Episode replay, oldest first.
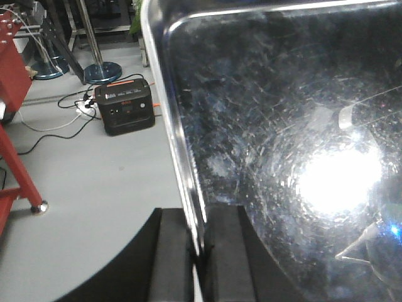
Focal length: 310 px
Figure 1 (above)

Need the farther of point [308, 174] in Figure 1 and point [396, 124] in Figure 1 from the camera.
point [396, 124] in Figure 1

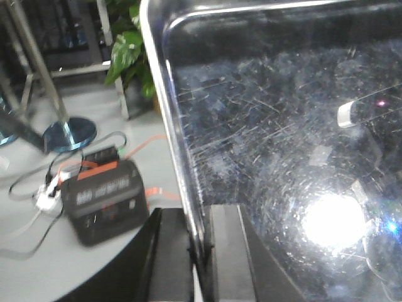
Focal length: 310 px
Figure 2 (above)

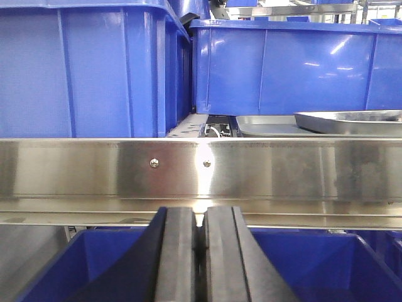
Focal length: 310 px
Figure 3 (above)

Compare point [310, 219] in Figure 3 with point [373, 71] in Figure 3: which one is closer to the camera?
point [310, 219] in Figure 3

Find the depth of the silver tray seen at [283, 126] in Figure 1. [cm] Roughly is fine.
17

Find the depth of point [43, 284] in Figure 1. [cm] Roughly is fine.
130

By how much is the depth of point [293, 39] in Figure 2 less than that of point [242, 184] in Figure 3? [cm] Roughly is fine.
13

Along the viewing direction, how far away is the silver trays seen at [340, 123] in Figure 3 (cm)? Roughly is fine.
34

